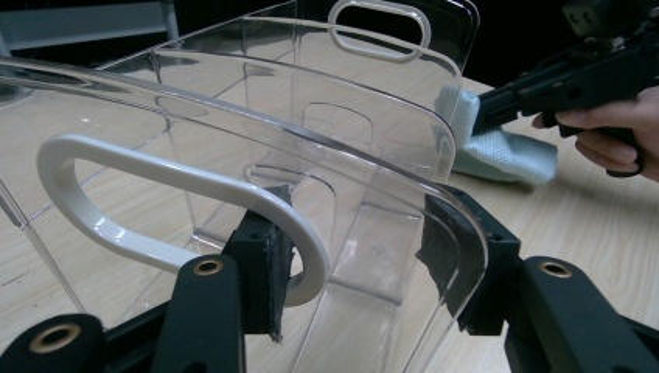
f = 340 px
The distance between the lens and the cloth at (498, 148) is 0.274m.
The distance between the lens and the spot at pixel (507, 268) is 0.072m.
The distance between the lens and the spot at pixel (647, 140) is 0.245m.
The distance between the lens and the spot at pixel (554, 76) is 0.250m.
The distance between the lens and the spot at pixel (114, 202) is 0.250m.
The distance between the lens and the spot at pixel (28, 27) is 1.468m.
